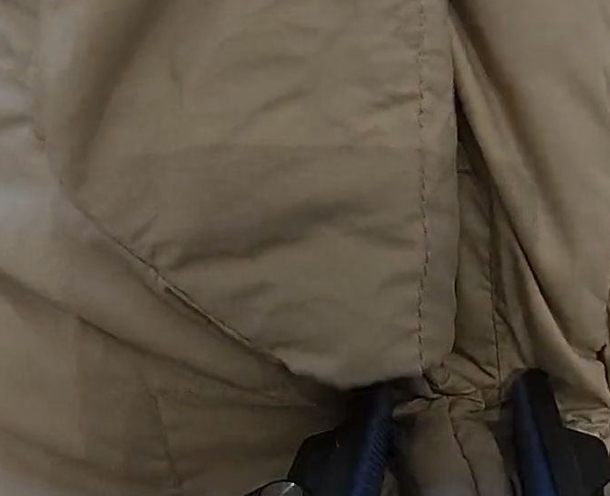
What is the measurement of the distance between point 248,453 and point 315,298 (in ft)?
0.148

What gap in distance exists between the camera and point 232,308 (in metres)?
0.102

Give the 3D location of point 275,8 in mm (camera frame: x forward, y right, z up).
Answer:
(89, -7, 40)

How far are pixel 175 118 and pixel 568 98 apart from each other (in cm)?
7.2

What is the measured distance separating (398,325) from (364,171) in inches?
1.08

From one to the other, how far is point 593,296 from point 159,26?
0.098 meters

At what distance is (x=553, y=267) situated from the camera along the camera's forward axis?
96 mm

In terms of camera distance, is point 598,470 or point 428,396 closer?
point 598,470

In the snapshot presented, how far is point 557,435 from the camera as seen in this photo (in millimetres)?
85

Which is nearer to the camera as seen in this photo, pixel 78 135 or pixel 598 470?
pixel 598 470

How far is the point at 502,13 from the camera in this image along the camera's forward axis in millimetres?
93

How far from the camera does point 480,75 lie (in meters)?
0.097

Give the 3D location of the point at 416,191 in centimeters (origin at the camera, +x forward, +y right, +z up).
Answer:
(9.1, 1.8, 0.9)

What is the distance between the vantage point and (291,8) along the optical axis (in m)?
0.089

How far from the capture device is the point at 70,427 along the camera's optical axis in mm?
126

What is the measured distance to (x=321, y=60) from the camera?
90 millimetres

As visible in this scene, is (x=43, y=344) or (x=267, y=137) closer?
(x=267, y=137)

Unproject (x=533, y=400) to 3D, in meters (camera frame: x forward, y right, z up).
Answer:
(0.094, 0.041, -0.029)

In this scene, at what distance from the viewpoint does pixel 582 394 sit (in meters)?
0.099

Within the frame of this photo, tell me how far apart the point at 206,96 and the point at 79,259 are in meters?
0.050
